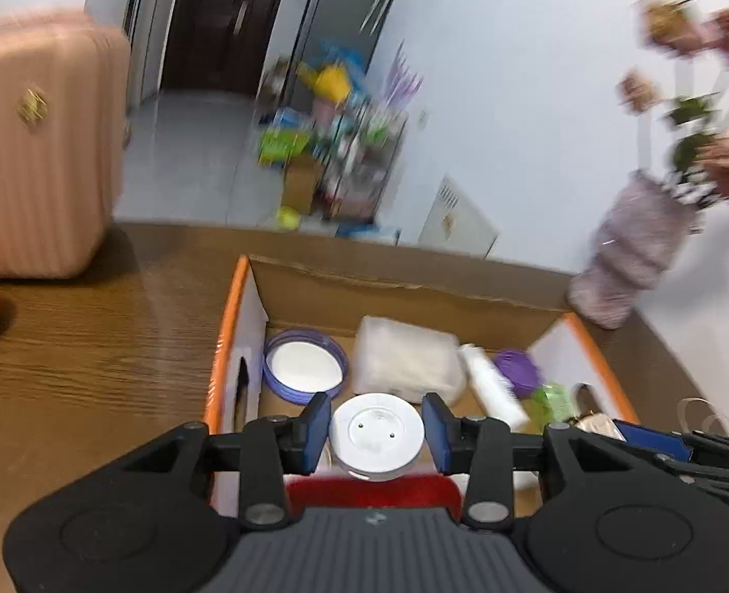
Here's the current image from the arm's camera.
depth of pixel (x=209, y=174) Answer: Looks like 224.4 cm.
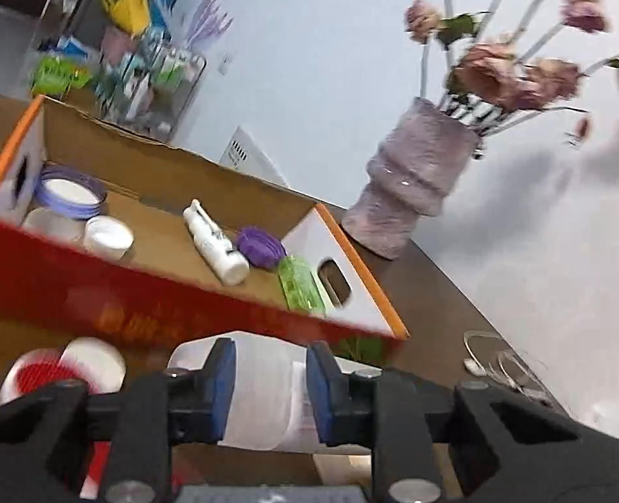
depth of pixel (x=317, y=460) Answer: Looks like 31.8 cm.
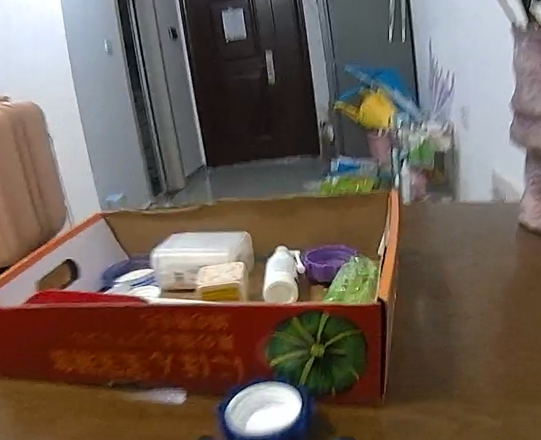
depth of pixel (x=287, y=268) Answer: Looks like 42.1 cm.
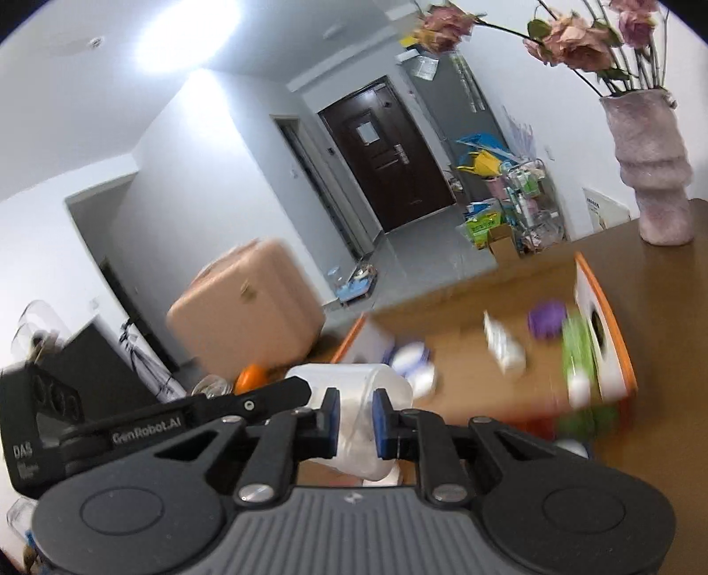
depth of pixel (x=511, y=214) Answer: Looks like 211.2 cm.
